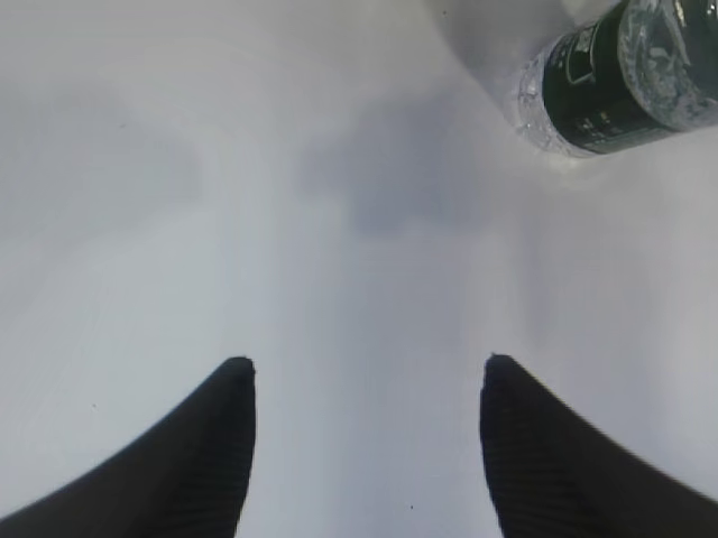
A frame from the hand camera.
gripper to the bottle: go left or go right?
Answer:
Right.
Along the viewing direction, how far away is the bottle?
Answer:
Approximately 187 mm.
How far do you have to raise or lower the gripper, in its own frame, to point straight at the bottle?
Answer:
Up 59 mm.
